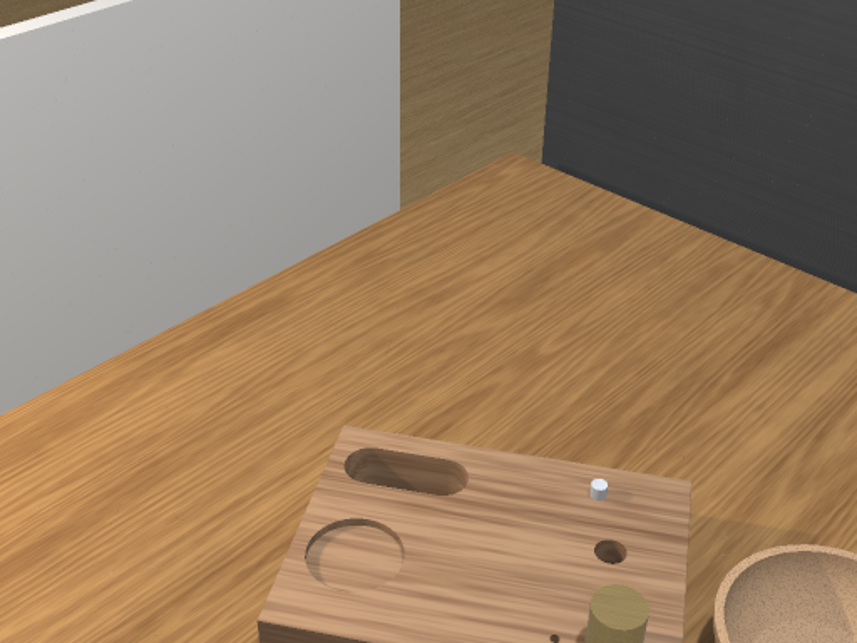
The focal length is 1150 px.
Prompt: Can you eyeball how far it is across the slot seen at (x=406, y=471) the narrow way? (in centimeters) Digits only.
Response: 3.1

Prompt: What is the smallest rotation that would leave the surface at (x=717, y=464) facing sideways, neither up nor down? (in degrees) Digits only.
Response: 90

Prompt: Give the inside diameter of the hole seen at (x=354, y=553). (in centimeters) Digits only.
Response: 5.4

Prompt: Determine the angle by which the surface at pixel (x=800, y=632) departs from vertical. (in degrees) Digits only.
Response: 90

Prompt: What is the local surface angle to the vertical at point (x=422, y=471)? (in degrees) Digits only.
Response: 0

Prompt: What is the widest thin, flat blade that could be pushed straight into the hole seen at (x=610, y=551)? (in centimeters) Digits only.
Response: 1.8

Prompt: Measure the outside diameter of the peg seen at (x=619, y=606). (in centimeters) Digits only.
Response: 2.8

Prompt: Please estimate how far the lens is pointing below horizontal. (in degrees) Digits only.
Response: 35

